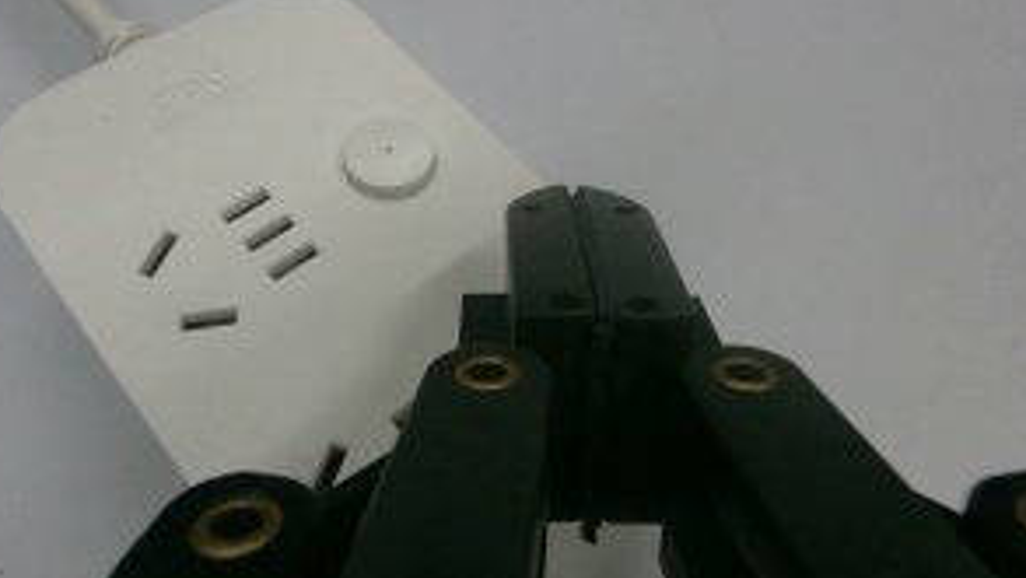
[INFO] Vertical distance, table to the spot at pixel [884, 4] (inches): 0.0
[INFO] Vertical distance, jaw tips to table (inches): 1.2
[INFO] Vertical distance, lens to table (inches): 5.1
